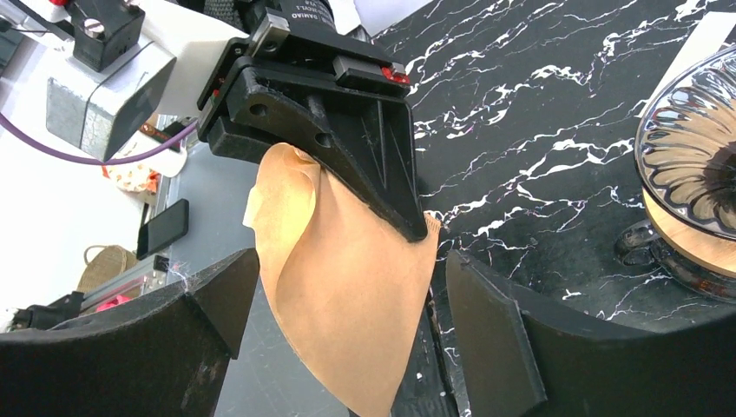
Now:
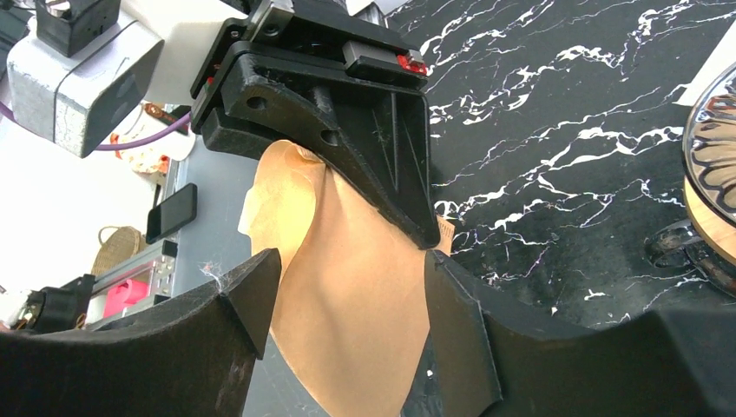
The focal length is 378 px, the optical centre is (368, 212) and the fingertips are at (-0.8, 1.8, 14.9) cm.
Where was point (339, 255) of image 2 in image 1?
[336, 248]
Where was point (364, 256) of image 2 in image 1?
[359, 250]
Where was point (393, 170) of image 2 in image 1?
[382, 170]
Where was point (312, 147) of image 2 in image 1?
[308, 149]
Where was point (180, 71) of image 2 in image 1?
[189, 85]
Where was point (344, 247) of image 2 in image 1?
[340, 239]
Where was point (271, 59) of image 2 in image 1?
[270, 71]
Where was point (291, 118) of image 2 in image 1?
[288, 123]
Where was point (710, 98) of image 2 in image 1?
[656, 110]
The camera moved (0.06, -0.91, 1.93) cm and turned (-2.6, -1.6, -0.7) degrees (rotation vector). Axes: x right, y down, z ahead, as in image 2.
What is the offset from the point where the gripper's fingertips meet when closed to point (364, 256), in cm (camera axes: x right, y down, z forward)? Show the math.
Same point in image 1: (359, 250)
Lens distortion: small
Without the rotation = (359, 250) rotated by (2.6, 1.6, 0.7) degrees = (369, 233)
Shift in y = 233 - 256 = -23 px
Pixels from centre = 233 - 212 = 21 px
Depth = (focal length * move down - pixels from centre * move ahead) / shift = (378 * (-0.91) - 21 * 1.93) / (-23) = (-343.98 - 40.53) / (-23) = -384.51 / (-23) = 16.7 cm
Right of the camera = (x - centre x) * depth / focal length = (364 - 368) * 16.7 / 378 = -0.2 cm
Down from the camera = (y - centre y) * depth / focal length = (256 - 212) * 16.7 / 378 = 1.9 cm
From the fingertips = (right, down, depth) - fingertips = (-0.2, 1.9, 16.7) - (-0.8, 1.8, 14.9) = (0.6, 0.1, 1.8) cm
Between the fingers? maybe
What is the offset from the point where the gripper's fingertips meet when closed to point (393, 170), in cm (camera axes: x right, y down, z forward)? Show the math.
Same point in image 1: (382, 170)
Lens distortion: small, but there's too little parallax to triangulate reliably
Depth ≈ 18.3 cm
Right of the camera = (x - centre x) * depth / focal length = (393 - 368) * 18.3 / 378 = 1.2 cm
Down from the camera = (y - centre y) * depth / focal length = (170 - 212) * 18.3 / 378 = -2.0 cm
From the fingertips = (right, down, depth) - fingertips = (1.2, -2.0, 18.3) - (-0.8, 1.8, 14.9) = (2.0, -3.8, 3.4) cm
Between the fingers? no
